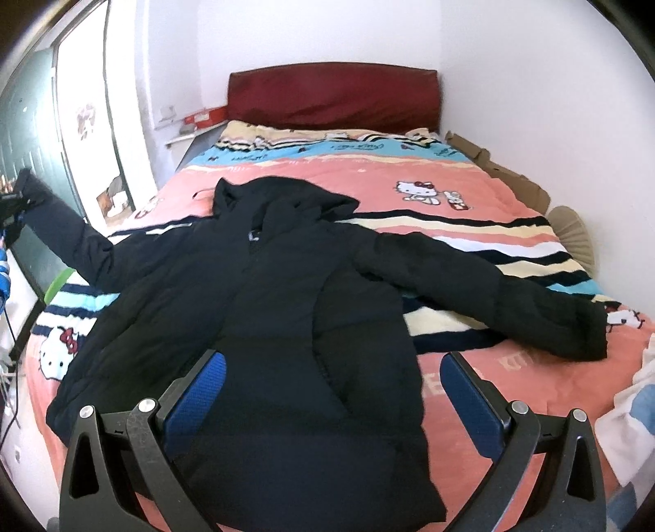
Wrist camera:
Question: Tell me the distance from the camera to the bed at (471, 192). Give it in centimeters. Digits only.
Answer: 76.4

Question: How much is the distance from the jacket at (262, 311) to the bed at (471, 192), in centimeters? Digits only.
Answer: 80.9

Question: Which of the jacket at (262, 311) and pixel (303, 152) is at the front, depth-wise?
Answer: jacket at (262, 311)

